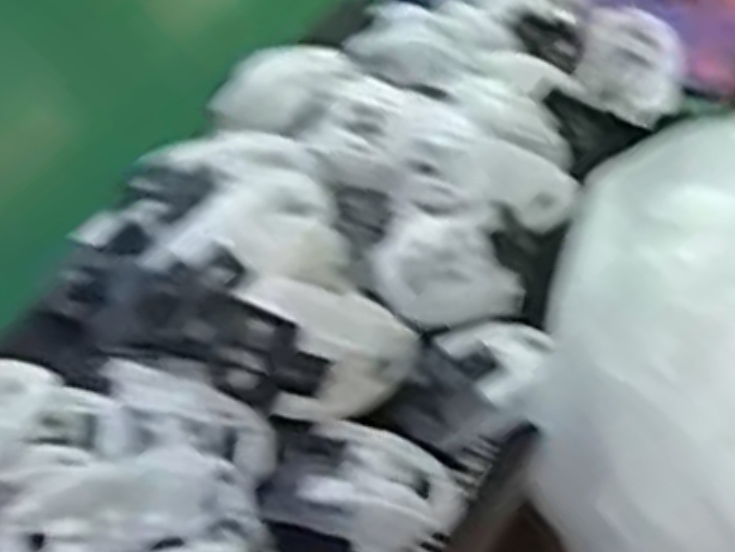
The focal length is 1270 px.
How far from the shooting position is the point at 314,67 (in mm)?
809

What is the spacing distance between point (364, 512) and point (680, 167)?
252 millimetres

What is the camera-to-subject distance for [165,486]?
2.044ft

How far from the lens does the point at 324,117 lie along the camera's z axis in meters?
0.789

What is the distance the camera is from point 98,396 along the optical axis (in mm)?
650

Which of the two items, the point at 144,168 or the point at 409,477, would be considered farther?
the point at 144,168

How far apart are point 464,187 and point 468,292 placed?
82 millimetres

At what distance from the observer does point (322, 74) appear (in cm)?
80.5

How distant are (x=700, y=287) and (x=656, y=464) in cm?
11.8

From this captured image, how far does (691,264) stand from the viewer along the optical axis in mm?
671

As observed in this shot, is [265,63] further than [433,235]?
Yes

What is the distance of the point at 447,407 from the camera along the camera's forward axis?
27.03 inches

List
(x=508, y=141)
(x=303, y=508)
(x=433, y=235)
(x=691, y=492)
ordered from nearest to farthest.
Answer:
(x=691, y=492), (x=303, y=508), (x=433, y=235), (x=508, y=141)

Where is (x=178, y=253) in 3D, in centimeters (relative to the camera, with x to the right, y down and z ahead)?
(-9.8, -1.1, 67.3)

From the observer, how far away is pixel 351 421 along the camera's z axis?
26.58 inches

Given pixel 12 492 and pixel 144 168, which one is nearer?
pixel 12 492

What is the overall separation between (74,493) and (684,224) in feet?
1.118

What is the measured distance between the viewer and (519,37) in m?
0.902

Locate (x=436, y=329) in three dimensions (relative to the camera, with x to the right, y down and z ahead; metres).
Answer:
(0.040, 0.031, 0.729)

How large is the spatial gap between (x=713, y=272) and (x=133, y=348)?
318 millimetres

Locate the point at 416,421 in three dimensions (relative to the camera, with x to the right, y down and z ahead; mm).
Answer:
(26, 79, 684)

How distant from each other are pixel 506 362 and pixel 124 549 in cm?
23.1

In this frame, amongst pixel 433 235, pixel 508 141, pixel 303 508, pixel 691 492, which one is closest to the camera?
pixel 691 492
